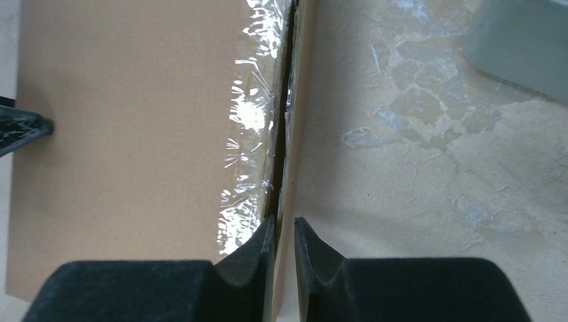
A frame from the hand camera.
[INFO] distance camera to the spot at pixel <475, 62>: 15.7 centimetres
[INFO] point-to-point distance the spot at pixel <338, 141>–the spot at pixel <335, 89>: 3.5 centimetres
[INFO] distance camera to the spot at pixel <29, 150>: 18.8 centimetres
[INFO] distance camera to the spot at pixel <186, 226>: 17.1 centimetres
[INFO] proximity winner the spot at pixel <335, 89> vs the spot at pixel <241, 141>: the spot at pixel <241, 141>
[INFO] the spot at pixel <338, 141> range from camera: 19.3 centimetres
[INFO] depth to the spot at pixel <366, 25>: 18.6 centimetres
